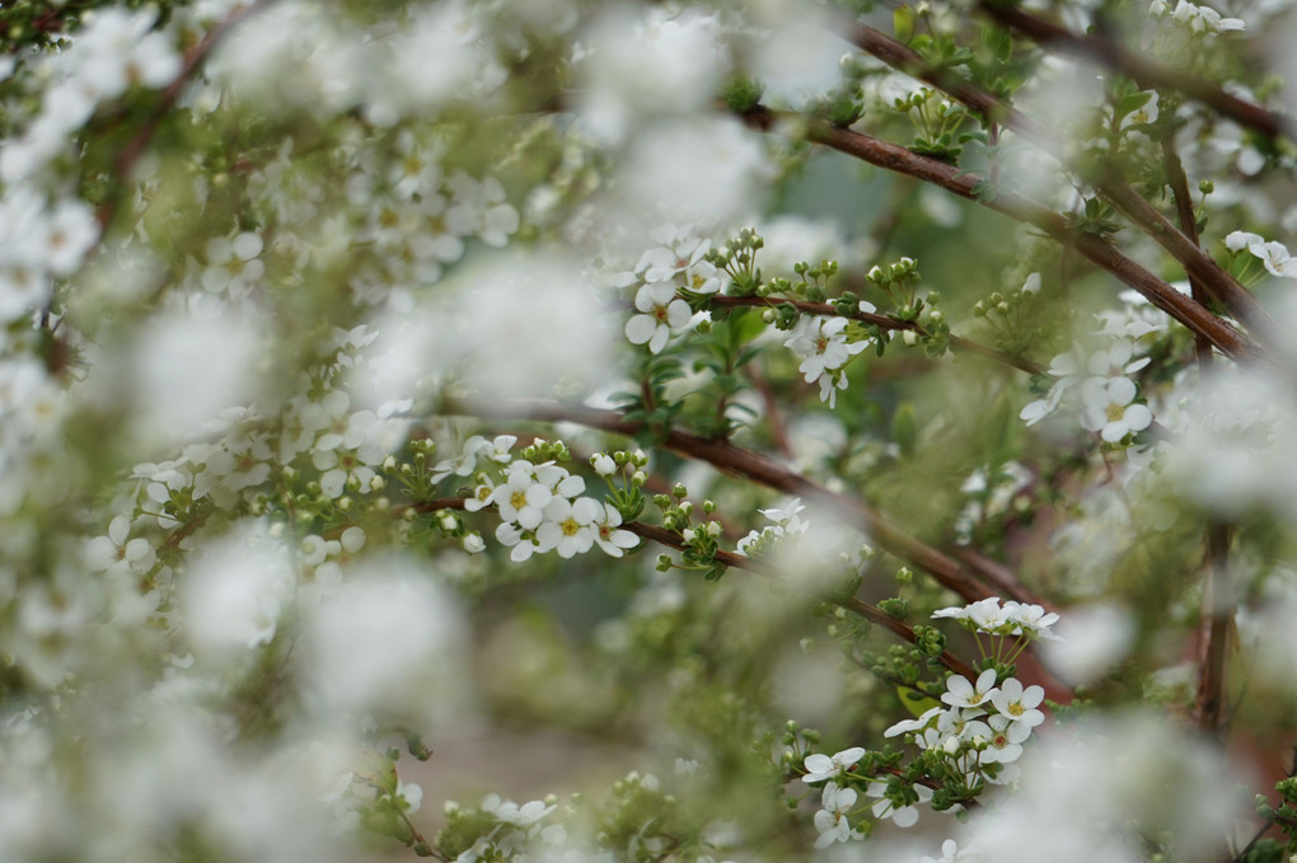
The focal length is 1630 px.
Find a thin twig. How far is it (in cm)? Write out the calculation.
Pixel: (1026, 215)
Edges: (758, 107), (1268, 355)
Apparent span = sqrt((1268 - 758)^2 + (355 - 107)^2) = 567 px
True span: about 7.6 cm
Depth = focal length * true span / apparent span = 1630 * 7.6 / 567 = 21.8 cm
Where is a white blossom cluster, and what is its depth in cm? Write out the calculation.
Pixel: (947, 728)
Edges: (818, 845), (1056, 619)
Apparent span = sqrt((1056 - 818)^2 + (845 - 619)^2) = 328 px
True span: about 4.2 cm
Depth = focal length * true span / apparent span = 1630 * 4.2 / 328 = 20.9 cm
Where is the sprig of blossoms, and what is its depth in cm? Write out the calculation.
Pixel: (824, 352)
Edges: (816, 318), (836, 403)
Apparent span = sqrt((836 - 816)^2 + (403 - 318)^2) = 87 px
True span: about 1.2 cm
Depth = focal length * true span / apparent span = 1630 * 1.2 / 87 = 22.5 cm
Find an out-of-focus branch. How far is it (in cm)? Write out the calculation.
Pixel: (1214, 533)
Edges: (1167, 139), (1220, 730)
Apparent span = sqrt((1220 - 1167)^2 + (730 - 139)^2) = 593 px
True span: about 8.6 cm
Depth = focal length * true span / apparent span = 1630 * 8.6 / 593 = 23.6 cm
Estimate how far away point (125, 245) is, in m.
0.254
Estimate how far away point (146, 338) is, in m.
0.244
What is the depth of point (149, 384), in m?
0.236
